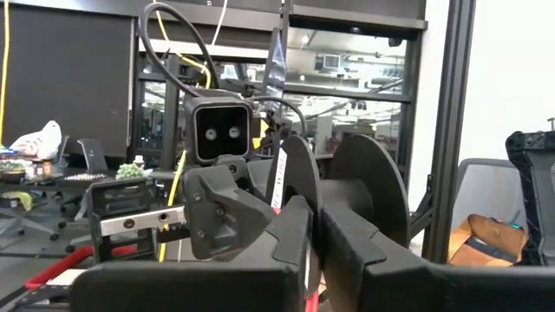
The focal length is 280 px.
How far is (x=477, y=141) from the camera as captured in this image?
7.823 ft

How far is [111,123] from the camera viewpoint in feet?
10.152

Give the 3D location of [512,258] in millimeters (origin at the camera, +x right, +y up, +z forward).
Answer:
(856, -367, 1022)

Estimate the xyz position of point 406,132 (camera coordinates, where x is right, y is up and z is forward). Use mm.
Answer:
(1652, 350, 3669)

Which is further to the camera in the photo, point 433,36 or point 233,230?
point 433,36

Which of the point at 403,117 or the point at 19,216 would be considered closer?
the point at 19,216

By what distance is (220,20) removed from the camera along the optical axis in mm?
2847

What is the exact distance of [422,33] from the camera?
3544mm

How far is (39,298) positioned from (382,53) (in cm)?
402.5

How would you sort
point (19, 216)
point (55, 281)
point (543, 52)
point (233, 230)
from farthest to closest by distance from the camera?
1. point (19, 216)
2. point (543, 52)
3. point (55, 281)
4. point (233, 230)

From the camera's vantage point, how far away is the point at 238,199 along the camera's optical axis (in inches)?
6.35

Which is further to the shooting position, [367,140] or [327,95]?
[327,95]

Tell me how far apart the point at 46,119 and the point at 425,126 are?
419.3 centimetres

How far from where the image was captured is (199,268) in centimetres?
3.6

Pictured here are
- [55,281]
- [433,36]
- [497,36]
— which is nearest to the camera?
[55,281]

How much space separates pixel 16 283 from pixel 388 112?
4055 mm

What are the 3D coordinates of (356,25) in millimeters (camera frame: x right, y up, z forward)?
(978, 1702, 3566)

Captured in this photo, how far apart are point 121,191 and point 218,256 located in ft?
0.241

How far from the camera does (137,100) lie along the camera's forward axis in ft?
10.837

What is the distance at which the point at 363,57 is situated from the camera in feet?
12.225

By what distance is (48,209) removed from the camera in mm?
2888

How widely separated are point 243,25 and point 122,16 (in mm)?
1330

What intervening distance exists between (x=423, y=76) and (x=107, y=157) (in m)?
3.827
